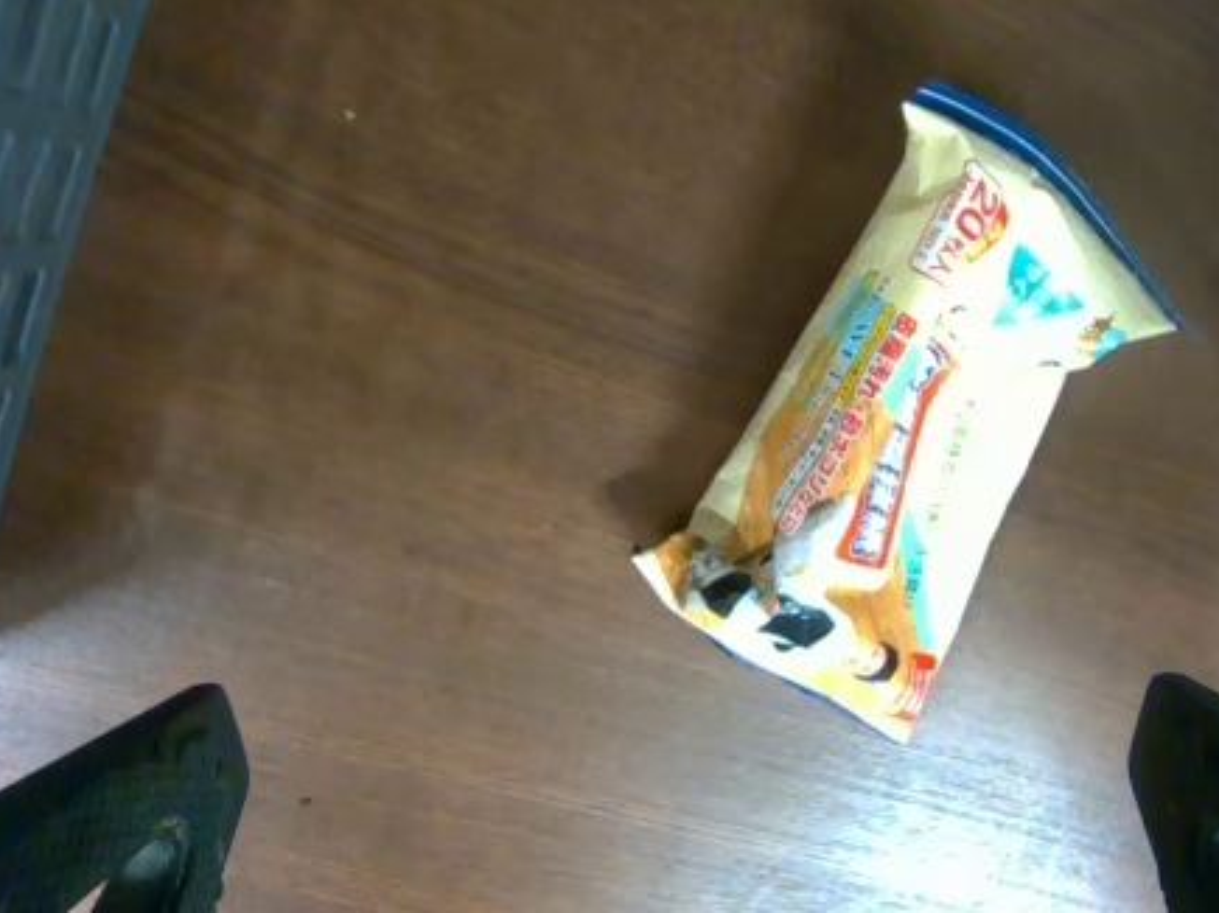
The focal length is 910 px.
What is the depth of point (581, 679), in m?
0.348
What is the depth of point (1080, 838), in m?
0.399
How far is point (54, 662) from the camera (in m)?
0.315
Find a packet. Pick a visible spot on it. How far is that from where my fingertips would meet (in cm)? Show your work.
Where the fingertips would meet: at (686, 732), depth ≈ 9.5 cm
Packet: at (993, 287), depth ≈ 30.8 cm
Ahead = object depth - fingertip depth = 30.8 - 9.5 = 21.3 cm
Right of the fingertips ≈ 10.2 cm
Down from the fingertips ≈ -7.5 cm
Total distance = sqrt(ahead^2 + right^2 + down^2) = sqrt(21.3^2 + 10.2^2 + (-7.5)^2) = 24.8 cm
